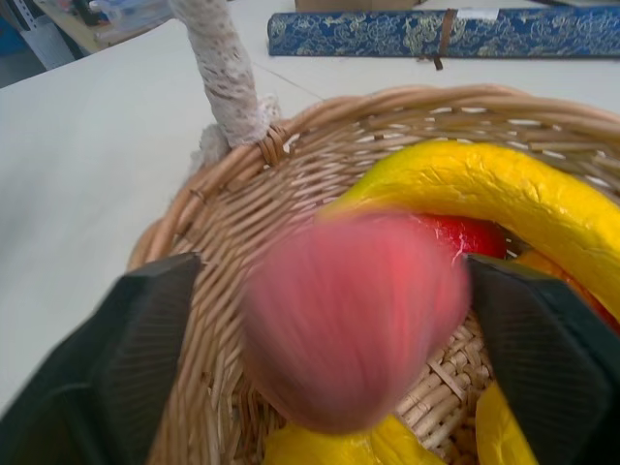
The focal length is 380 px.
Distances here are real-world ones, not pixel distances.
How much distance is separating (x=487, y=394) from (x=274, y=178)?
127mm

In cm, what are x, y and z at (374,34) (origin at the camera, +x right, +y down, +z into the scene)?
(7.5, -20.7, 39.8)

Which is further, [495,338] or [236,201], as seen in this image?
[236,201]

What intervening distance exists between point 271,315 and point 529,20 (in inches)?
16.92

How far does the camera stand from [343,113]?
17.1 centimetres

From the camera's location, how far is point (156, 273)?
7.8 centimetres

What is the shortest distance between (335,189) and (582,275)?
4.12 inches

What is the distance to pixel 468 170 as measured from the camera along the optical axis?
0.461 feet

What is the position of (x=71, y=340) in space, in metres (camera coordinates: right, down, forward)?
(-0.037, 0.017, 0.060)

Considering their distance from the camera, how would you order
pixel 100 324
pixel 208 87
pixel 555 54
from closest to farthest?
1. pixel 100 324
2. pixel 208 87
3. pixel 555 54

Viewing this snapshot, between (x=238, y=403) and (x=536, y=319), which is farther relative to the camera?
(x=238, y=403)

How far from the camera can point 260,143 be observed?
15.7 cm

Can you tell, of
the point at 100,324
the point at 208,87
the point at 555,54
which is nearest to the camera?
the point at 100,324

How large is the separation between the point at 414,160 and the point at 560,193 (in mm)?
51

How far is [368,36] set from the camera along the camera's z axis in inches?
15.74

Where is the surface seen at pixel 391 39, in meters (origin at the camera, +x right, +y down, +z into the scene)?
(0.093, -0.201, 0.397)

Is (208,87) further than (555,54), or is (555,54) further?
(555,54)

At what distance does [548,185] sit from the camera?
5.16 inches

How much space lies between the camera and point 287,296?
3.32 inches

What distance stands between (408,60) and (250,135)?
1.028 feet

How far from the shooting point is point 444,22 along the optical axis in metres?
0.385

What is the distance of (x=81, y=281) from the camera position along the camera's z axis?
249mm
